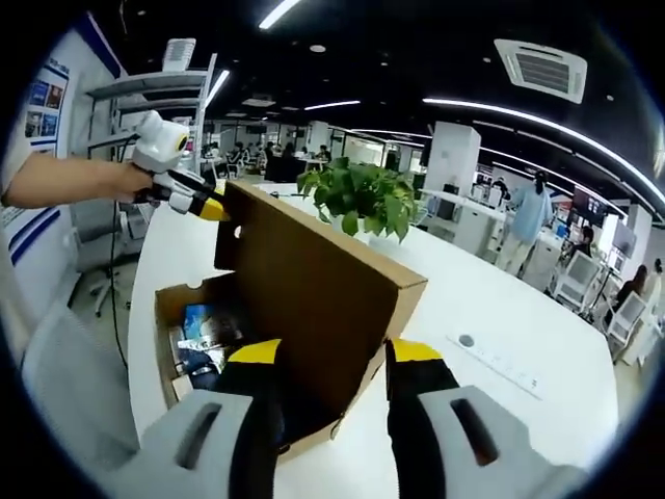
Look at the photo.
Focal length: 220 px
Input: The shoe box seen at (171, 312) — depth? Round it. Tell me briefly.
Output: In this image, the depth of the shoe box seen at (171, 312) is roughly 0.3 metres.
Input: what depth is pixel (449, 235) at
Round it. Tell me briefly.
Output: Pixel (449, 235) is at a depth of 3.6 metres.
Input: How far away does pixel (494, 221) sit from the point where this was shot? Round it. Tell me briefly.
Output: From where the picture was taken, pixel (494, 221) is about 2.6 metres away.
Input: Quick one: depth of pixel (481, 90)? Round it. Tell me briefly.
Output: Looking through the camera, pixel (481, 90) is about 2.3 metres away.
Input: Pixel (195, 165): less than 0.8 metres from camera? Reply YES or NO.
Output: NO.
